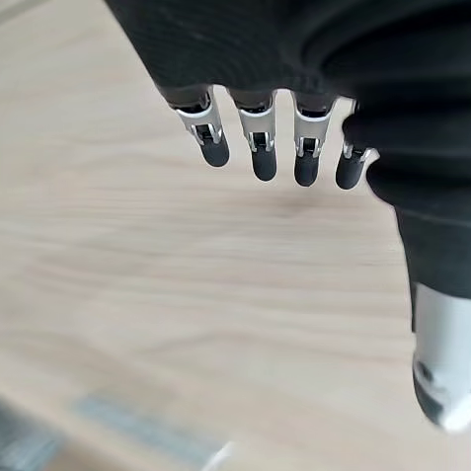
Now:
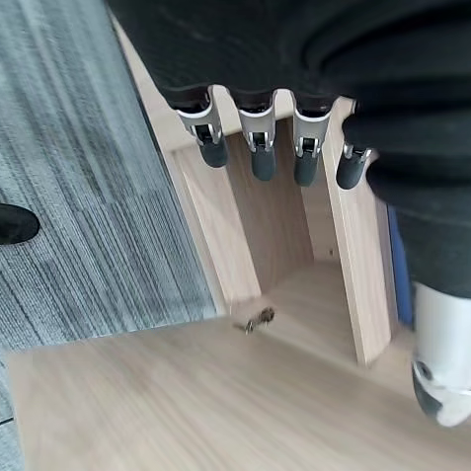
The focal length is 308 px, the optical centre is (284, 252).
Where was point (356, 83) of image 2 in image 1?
on the gripper
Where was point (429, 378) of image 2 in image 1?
on the gripper
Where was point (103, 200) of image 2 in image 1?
out of view
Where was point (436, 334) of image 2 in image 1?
on the gripper
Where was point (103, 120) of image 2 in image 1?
out of view
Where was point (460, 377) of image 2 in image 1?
on the gripper
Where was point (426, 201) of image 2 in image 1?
on the gripper
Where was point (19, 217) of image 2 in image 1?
out of view
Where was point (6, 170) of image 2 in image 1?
out of view
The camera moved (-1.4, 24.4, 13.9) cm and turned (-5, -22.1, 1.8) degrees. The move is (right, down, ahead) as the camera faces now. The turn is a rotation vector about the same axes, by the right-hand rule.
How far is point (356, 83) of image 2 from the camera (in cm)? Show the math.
In image 1: it moves with the camera, so can't triangulate
Depth ≈ 5.9 cm
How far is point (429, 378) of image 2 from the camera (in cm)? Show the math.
In image 1: it moves with the camera, so can't triangulate
Depth ≈ 8.6 cm
